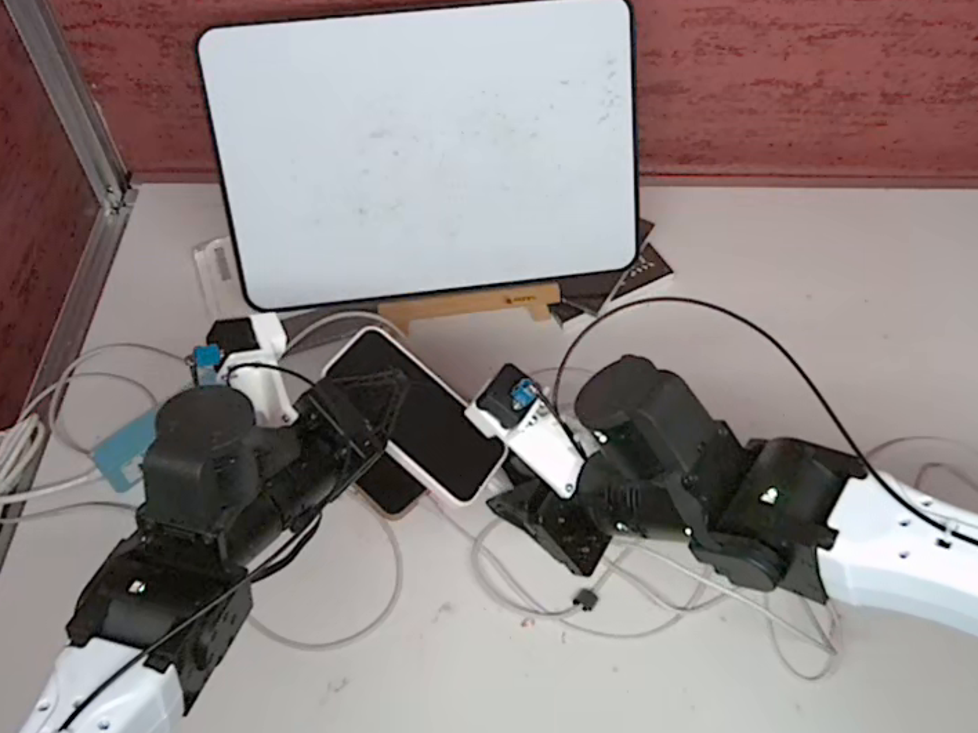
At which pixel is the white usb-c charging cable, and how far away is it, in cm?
(395, 547), 93.5 cm
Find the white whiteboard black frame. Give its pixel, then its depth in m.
(395, 149), 0.992 m
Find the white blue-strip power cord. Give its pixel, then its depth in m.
(15, 443), 0.999 m
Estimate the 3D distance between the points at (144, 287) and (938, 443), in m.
0.873
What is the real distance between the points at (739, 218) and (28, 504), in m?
0.833
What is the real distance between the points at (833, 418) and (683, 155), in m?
0.713
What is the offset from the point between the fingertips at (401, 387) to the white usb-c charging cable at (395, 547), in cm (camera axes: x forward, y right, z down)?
15.8, -2.8, 16.8
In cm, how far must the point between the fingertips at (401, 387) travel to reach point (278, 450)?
12.7
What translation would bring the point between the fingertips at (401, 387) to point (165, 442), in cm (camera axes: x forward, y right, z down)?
-20.2, -10.7, 0.9
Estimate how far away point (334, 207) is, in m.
1.006
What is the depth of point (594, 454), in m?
0.692
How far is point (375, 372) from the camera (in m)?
0.763
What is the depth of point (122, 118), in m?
1.195
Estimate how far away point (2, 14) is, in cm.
104.2
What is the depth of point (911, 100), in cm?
117.3
